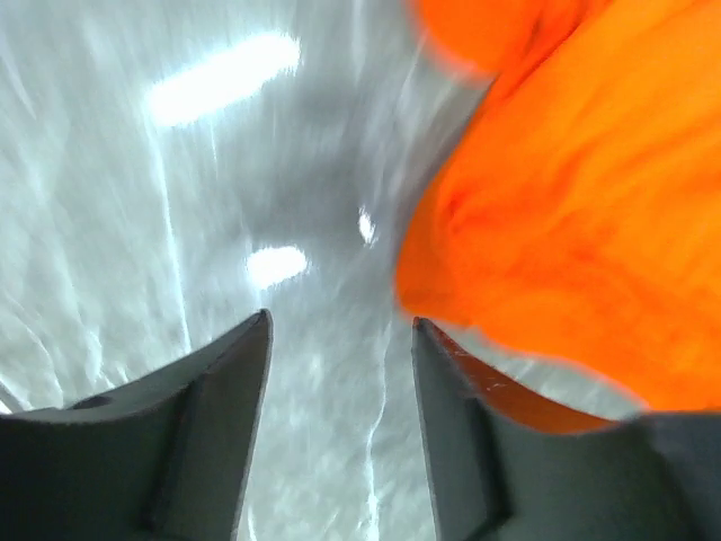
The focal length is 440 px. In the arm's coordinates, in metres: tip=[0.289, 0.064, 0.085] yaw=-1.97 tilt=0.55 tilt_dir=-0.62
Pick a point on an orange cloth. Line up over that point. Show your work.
Orange cloth: pixel (563, 225)
Going straight down, the gripper lands at: (327, 255)
Gap right in the image ≈ 0.115 m
Gap up in the image ≈ 0.018 m
Image right, in the arm's axes = (cos(yaw), sin(yaw)) = (cos(-1.97), sin(-1.97)) = (-0.389, -0.921)
Image up, in the arm's axes = (-sin(yaw), cos(yaw)) = (0.921, -0.389)
Move = gap right * image right + gap up * image up = 0.115 * (-0.389, -0.921) + 0.018 * (0.921, -0.389) = (-0.028, -0.113) m
Target = tip + move = (0.289, 0.064) + (-0.028, -0.113) = (0.261, -0.049) m
Length of the move = sqrt((-0.028)^2 + (-0.113)^2) = 0.116 m
Lined up before the move (within 0.02 m)? 0.116 >= 0.02, so no
